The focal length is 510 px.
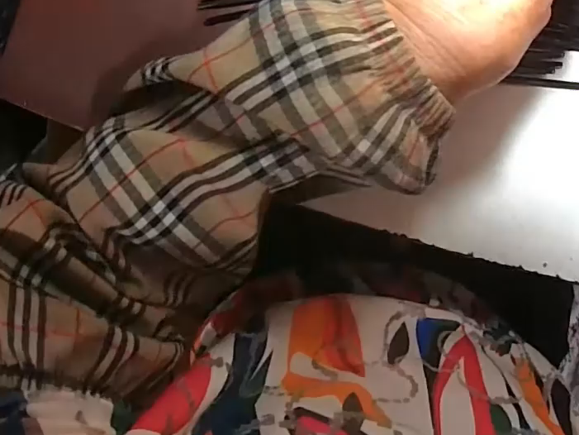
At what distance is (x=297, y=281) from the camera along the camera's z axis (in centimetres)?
42.6

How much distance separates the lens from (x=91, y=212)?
0.21m

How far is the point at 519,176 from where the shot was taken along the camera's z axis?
0.920 feet

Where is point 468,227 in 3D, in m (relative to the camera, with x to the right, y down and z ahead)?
(0.106, 0.007, 0.290)

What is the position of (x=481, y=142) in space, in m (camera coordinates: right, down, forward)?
(0.113, -0.043, 0.281)

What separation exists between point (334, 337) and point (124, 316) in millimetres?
149

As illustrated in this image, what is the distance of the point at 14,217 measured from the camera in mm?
190

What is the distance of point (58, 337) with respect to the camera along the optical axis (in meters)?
0.18

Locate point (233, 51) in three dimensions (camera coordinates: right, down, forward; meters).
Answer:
(-0.023, -0.062, 0.185)

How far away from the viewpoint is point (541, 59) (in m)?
0.26

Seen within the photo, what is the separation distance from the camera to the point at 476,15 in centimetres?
16.8

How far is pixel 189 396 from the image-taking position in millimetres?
215

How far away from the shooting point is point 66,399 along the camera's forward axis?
18.4cm
